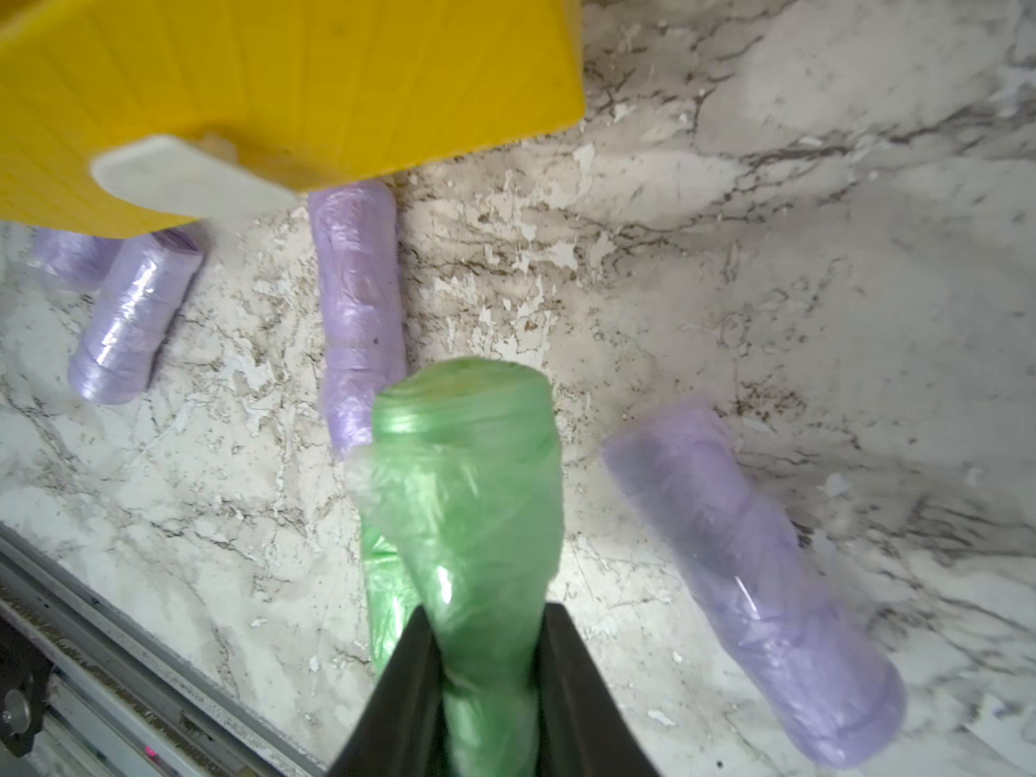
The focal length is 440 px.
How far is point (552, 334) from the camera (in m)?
0.18
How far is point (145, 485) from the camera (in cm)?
27.8
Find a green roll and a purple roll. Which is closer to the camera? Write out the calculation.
Green roll: pixel (455, 481), depth ≈ 7.3 cm
Purple roll: pixel (831, 684), depth ≈ 12.0 cm
Depths: 7.3 < 12.0
Closer: green roll
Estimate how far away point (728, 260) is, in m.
0.16
